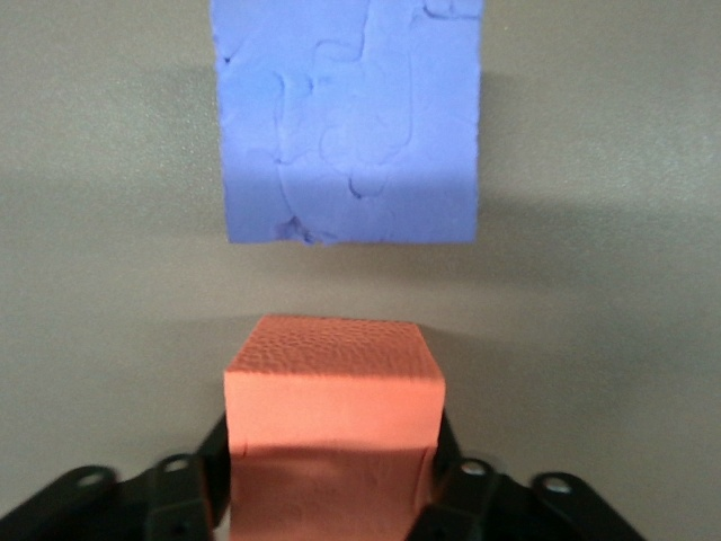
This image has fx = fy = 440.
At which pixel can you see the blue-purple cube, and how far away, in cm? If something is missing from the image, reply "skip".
350,118, 10.1cm
